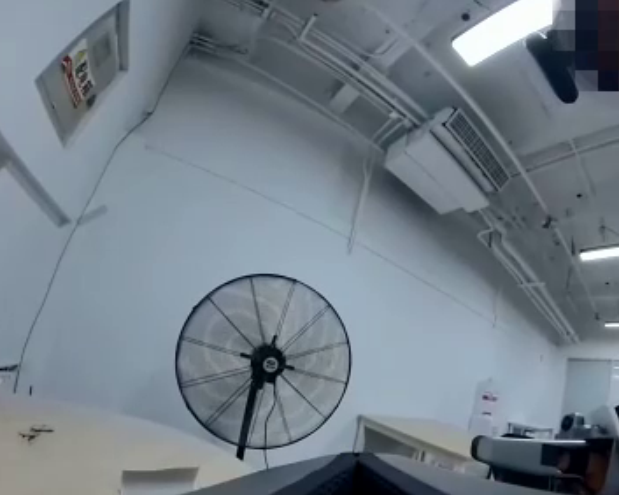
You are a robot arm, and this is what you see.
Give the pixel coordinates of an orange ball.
can't see any orange ball
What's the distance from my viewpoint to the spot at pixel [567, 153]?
1.89 m
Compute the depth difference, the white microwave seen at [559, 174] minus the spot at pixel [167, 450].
not in frame
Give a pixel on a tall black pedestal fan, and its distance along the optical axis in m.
[260, 362], 1.12 m
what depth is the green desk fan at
not in the image
